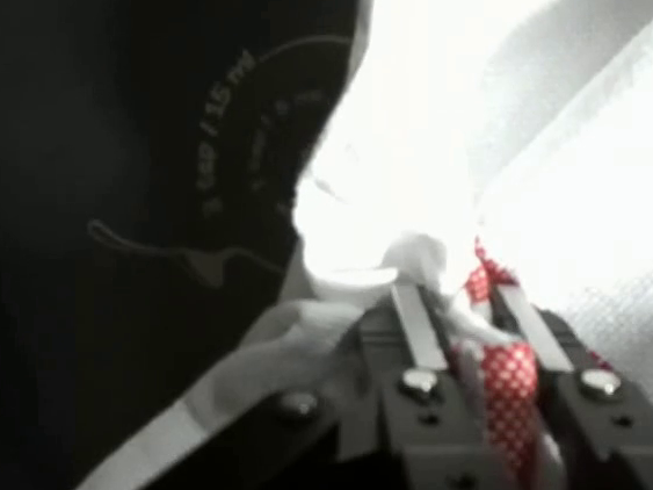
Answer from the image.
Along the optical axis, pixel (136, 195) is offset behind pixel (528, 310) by 6.0 centimetres.
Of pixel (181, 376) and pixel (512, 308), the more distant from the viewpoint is pixel (181, 376).
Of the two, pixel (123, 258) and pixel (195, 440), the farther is pixel (123, 258).
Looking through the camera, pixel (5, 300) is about 23.0 centimetres away.
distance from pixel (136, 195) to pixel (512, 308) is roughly 10.4 centimetres
